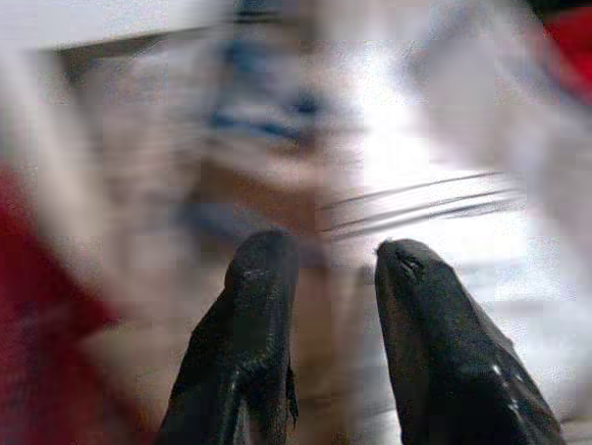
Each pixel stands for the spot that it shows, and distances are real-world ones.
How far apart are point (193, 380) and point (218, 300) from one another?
15 millimetres

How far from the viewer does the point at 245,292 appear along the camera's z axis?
7.1 centimetres

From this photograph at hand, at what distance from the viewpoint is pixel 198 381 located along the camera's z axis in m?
0.06

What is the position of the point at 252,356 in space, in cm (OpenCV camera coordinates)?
(-0.7, 2.0, 6.1)

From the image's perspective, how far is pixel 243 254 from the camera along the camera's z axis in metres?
0.08

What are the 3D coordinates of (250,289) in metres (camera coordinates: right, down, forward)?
(-0.008, 0.012, 0.072)

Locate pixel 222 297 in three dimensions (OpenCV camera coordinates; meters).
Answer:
(-0.013, 0.013, 0.073)

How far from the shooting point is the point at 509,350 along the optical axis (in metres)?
0.06

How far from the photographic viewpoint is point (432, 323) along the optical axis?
0.07 metres

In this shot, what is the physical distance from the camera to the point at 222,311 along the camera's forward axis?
2.71 inches

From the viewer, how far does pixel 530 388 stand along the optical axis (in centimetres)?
6.1

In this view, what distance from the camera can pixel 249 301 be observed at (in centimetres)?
7.0

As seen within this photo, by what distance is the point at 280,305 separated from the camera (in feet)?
0.23
